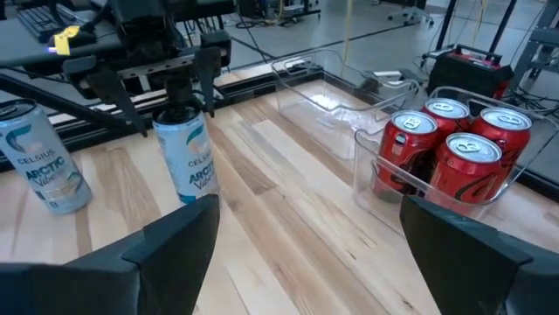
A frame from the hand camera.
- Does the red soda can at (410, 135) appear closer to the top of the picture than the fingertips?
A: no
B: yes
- B: yes
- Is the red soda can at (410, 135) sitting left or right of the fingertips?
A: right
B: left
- A: right
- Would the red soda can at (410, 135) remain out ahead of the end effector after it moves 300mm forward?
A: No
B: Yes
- A: No
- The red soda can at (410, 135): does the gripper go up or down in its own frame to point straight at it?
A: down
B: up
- A: down
